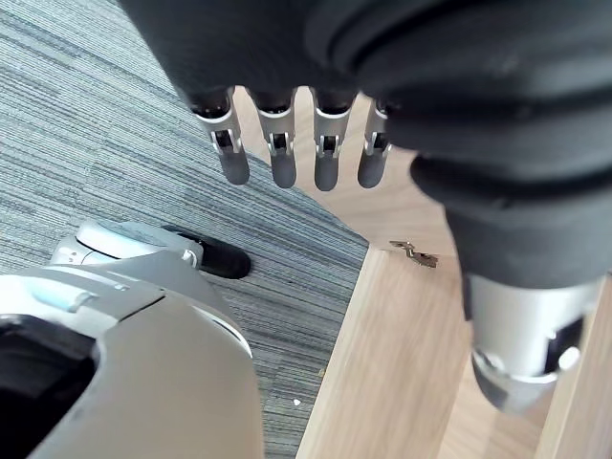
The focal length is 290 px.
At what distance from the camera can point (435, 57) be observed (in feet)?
0.123

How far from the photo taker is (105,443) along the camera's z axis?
0.228 feet

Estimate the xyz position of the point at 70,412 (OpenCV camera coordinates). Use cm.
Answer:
(-6.2, 4.5, 7.3)

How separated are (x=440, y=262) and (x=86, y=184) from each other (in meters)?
0.651

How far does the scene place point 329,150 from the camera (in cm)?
15.5

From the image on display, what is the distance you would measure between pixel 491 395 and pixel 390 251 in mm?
606

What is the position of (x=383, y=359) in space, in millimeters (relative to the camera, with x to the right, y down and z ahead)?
(156, 274, 657)

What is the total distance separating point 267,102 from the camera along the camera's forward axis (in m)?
0.118

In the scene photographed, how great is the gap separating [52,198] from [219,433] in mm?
574

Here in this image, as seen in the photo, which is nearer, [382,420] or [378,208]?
[378,208]

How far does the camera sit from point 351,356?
2.056 ft

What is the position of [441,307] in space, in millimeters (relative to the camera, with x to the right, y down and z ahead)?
(309, 169, 709)

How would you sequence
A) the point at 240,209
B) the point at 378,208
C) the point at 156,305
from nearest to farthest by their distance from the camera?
the point at 156,305 < the point at 378,208 < the point at 240,209

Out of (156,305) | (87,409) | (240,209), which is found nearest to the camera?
(87,409)

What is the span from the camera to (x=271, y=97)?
4.38 inches

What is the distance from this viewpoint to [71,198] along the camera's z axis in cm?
49.2

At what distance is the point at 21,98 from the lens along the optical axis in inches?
18.16

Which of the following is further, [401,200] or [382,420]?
[382,420]

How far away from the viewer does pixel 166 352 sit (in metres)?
0.112

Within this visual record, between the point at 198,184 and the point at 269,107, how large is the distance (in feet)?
1.605

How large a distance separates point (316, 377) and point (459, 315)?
1.271 feet

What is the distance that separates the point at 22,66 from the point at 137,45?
0.179 m

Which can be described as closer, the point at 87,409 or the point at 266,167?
the point at 87,409
